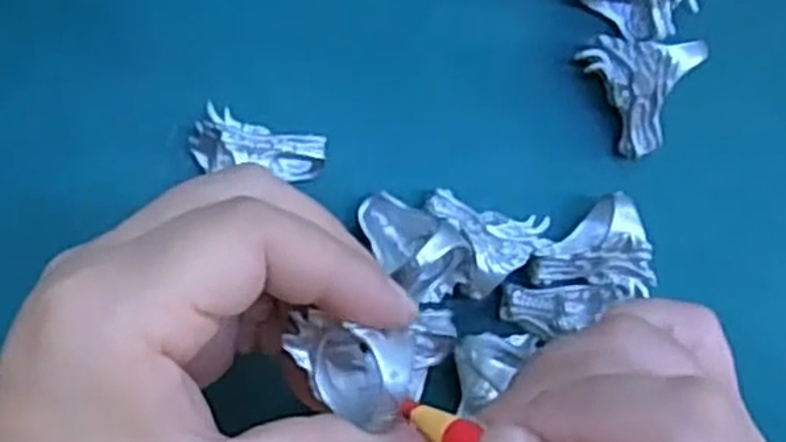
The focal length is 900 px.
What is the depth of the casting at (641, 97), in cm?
28.8
